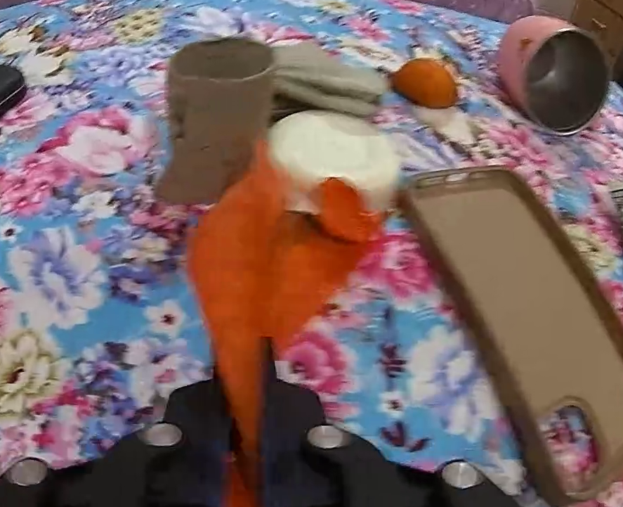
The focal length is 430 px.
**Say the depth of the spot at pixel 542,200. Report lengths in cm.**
Around 19.6cm.

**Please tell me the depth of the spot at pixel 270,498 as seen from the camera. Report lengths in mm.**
Around 66mm.

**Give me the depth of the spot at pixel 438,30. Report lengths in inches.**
Around 12.4in.

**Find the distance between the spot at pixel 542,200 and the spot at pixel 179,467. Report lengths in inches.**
Around 7.9in.

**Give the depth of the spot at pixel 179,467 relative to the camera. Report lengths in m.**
Around 0.069m.

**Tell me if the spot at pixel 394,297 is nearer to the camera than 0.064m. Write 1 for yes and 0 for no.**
0

